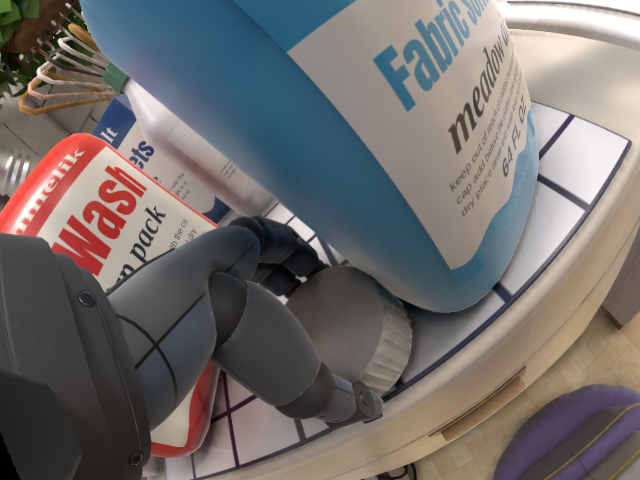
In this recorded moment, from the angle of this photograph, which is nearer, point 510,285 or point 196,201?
point 510,285

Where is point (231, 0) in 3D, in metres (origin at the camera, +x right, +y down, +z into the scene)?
(-0.016, -0.043, 0.034)

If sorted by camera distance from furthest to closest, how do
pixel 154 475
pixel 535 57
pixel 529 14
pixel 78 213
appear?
1. pixel 529 14
2. pixel 154 475
3. pixel 535 57
4. pixel 78 213

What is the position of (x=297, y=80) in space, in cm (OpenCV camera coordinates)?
(-0.4, -3.1, 4.8)

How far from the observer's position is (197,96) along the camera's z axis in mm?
55

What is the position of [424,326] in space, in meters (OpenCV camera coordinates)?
(0.056, 0.047, 0.137)

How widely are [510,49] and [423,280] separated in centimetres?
10.7

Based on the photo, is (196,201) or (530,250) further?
(196,201)

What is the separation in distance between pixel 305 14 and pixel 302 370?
0.283 ft

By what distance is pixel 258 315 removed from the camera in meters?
0.070

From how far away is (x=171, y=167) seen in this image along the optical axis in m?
0.376

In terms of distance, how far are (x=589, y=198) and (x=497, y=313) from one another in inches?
3.43

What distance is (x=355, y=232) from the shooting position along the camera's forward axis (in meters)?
0.087

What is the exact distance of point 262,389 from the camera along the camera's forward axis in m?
0.070

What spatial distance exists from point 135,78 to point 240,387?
221mm

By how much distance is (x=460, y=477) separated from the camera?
59.7cm

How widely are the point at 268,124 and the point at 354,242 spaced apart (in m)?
0.053

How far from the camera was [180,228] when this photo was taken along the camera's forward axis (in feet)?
0.716

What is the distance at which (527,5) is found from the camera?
26.4 cm

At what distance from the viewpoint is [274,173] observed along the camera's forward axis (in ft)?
0.252

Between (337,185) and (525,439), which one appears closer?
(337,185)

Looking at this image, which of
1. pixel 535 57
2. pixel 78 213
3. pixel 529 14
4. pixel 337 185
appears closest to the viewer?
pixel 337 185

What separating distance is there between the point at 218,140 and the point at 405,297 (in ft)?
0.369
